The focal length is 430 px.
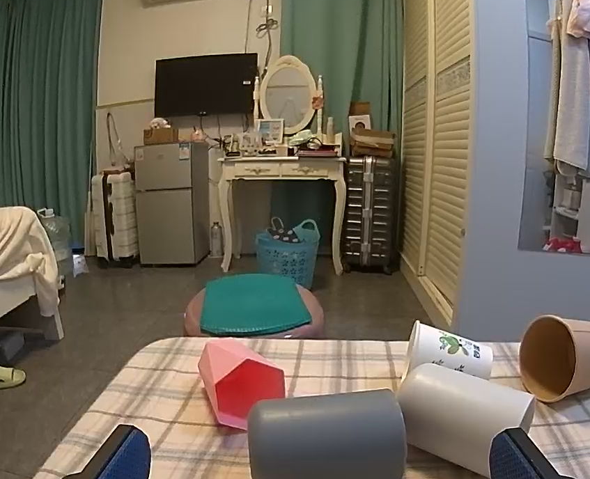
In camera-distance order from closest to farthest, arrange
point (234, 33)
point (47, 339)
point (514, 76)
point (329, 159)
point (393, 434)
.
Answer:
1. point (393, 434)
2. point (514, 76)
3. point (47, 339)
4. point (329, 159)
5. point (234, 33)

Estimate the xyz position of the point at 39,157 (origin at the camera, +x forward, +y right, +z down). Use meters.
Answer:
(3.105, -2.127, -0.765)

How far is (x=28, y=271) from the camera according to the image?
55.88 inches

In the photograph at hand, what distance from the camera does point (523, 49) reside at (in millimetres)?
1229

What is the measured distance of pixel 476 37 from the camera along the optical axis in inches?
49.06

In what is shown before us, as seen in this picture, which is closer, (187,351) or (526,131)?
(187,351)

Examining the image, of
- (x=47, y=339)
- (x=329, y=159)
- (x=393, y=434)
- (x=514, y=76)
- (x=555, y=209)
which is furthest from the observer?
(x=329, y=159)

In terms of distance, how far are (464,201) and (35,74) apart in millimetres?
3415

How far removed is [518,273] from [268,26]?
2328 mm

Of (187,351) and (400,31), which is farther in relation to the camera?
(400,31)

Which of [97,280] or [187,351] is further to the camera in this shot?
[97,280]

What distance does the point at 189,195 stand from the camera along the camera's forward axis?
2666mm

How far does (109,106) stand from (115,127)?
18.0cm

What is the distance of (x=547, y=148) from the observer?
1311 mm

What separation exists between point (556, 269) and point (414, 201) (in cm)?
110.2

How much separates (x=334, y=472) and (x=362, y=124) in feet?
8.888

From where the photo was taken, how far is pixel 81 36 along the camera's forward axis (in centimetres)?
287.6

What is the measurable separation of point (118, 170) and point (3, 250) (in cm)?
151.0

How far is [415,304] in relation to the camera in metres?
2.089

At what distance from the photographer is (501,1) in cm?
120.3

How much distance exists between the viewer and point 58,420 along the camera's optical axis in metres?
1.082

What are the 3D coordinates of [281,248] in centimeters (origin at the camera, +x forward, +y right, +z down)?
(212.1, -6.9, 4.3)

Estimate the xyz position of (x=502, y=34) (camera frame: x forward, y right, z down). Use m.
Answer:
(1.227, 0.683, -0.733)
